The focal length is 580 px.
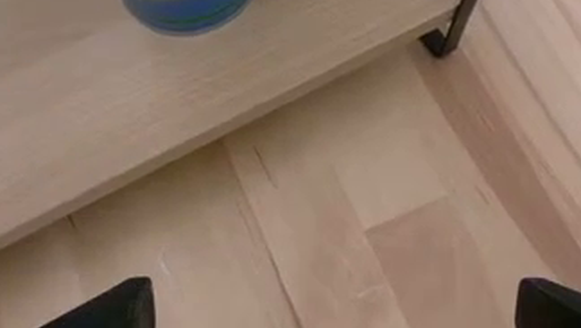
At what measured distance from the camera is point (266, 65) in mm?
265

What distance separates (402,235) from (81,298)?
0.516 ft

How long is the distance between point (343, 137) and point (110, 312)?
225 millimetres

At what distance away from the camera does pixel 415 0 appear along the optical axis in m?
0.275

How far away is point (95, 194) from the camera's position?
0.252m

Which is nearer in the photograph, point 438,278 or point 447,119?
point 438,278

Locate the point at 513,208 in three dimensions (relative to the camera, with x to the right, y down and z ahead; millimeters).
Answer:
(110, 22, 285)

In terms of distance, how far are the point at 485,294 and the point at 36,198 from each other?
206mm

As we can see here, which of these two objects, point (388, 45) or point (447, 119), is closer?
point (388, 45)

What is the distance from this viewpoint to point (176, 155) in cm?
25.7

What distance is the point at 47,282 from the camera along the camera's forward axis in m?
0.277

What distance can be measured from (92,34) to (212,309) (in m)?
0.141

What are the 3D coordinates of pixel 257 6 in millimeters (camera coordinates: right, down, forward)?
(-16, -73, 277)

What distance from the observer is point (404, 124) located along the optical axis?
0.995 ft

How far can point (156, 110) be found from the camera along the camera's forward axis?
25.9 cm

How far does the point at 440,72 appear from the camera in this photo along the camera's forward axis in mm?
314

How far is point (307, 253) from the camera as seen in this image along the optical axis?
0.916 ft

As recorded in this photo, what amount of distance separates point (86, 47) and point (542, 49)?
0.236 meters

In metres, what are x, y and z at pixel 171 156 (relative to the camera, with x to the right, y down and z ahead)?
(-0.052, -0.003, 0.255)

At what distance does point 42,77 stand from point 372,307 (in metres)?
0.186
